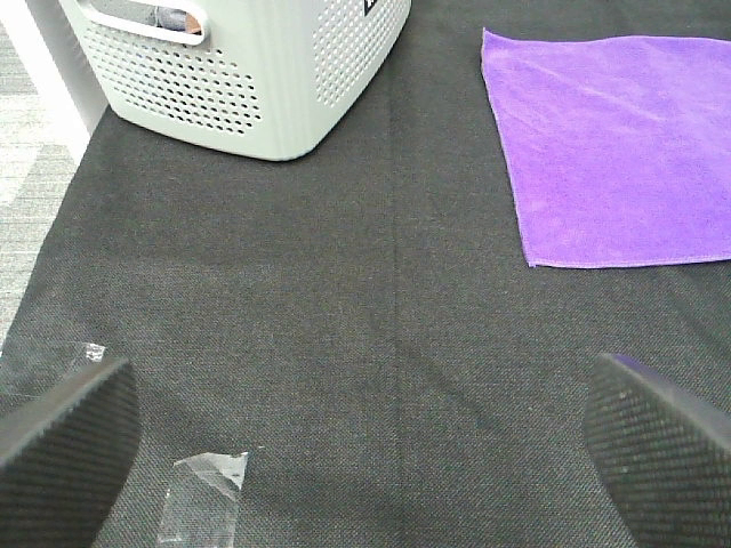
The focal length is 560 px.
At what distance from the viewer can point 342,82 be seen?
1.761 ft

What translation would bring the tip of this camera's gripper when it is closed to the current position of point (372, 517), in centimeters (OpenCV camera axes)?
(0.6, 12.9, 21.9)

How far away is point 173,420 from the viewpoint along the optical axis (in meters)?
0.381

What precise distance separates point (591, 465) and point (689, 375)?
0.102m

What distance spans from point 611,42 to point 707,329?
1.241 feet

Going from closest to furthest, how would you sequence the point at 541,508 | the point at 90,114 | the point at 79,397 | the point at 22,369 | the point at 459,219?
the point at 79,397, the point at 541,508, the point at 22,369, the point at 459,219, the point at 90,114

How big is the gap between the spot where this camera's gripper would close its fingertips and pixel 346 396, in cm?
27.7

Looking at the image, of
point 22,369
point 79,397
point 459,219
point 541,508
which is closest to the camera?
point 79,397

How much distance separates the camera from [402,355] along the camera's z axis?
1.336 feet

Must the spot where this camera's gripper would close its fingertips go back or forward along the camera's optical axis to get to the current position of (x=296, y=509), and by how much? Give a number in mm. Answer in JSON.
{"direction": "forward", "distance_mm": 223}

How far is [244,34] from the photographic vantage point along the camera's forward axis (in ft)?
1.406

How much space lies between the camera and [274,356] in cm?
40.9

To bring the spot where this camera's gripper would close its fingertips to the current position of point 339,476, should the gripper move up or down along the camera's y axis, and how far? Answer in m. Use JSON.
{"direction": "down", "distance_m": 0.111}

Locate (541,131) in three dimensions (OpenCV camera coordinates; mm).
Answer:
(176, -115, 557)

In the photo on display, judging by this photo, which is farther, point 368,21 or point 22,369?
point 368,21

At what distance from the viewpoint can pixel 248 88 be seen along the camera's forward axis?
47.0cm

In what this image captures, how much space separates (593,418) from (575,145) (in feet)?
1.546

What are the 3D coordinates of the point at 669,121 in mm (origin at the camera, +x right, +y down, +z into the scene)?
(301, -125, 559)

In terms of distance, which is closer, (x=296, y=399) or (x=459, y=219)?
(x=296, y=399)

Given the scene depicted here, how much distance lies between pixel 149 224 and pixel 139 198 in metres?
0.037

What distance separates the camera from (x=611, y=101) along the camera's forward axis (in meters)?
0.584

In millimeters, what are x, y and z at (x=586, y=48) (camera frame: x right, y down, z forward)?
(253, -228, 645)

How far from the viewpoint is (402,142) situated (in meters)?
0.556

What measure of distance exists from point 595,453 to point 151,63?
47.6cm

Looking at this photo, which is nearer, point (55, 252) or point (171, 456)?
point (171, 456)

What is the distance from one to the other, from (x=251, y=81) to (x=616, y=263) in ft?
1.081

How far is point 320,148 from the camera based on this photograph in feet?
1.813
